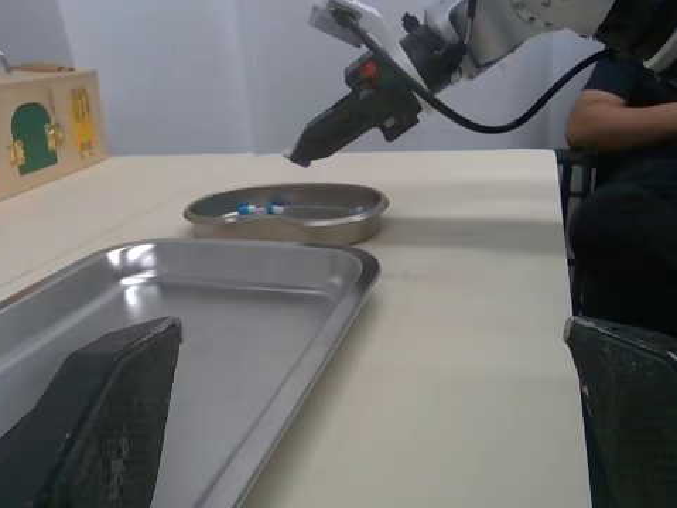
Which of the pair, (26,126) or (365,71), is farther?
(26,126)

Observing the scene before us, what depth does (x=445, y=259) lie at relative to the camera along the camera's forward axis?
391mm

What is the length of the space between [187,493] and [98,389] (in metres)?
0.155

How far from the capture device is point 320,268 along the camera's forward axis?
1.174 feet

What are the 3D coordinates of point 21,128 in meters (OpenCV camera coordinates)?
(-0.360, -0.143, 0.631)

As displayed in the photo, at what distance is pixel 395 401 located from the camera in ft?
0.817

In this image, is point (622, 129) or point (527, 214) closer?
point (527, 214)

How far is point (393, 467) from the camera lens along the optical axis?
0.211 metres

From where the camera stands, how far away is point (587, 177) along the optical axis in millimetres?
1135

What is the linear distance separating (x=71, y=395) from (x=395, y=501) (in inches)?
6.16

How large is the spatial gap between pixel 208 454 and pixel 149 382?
6.04 inches

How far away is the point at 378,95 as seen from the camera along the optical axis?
0.391 m

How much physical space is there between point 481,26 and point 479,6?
12 mm

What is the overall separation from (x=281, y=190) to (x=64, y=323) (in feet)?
0.806

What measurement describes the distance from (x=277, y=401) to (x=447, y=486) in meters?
0.071

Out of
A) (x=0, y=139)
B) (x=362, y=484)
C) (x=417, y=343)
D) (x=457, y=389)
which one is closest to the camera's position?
(x=362, y=484)

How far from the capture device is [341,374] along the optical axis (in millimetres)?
272

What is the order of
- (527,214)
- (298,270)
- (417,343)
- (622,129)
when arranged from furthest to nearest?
(622,129) > (527,214) > (298,270) > (417,343)

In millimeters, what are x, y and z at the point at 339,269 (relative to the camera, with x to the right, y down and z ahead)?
(1, 10, 351)

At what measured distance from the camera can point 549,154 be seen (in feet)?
2.486

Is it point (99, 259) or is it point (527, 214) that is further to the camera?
point (527, 214)

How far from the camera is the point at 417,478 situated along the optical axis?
0.205 metres

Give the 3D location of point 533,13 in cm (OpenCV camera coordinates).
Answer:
(12.5, -15.4, 36.5)
